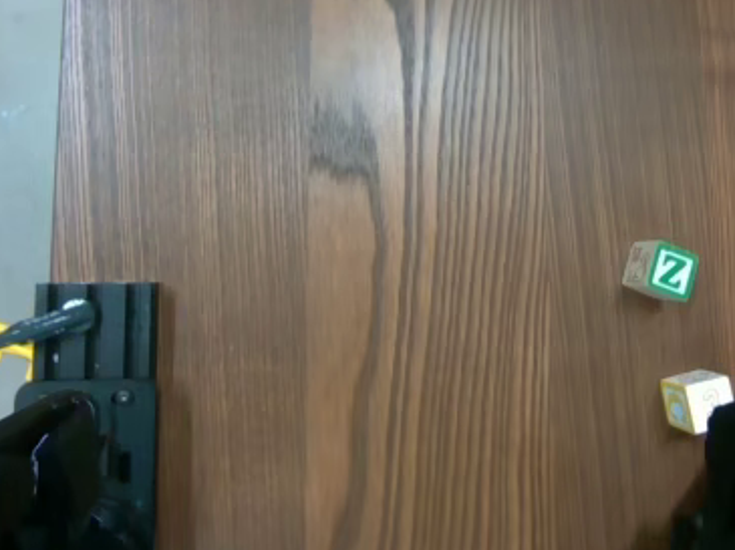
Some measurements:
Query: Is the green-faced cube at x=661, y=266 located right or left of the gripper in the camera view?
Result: right
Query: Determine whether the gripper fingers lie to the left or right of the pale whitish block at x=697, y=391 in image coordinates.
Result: left
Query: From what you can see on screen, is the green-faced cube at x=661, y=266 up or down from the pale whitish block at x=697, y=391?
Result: up
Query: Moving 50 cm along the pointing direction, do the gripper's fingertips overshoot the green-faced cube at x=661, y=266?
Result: yes
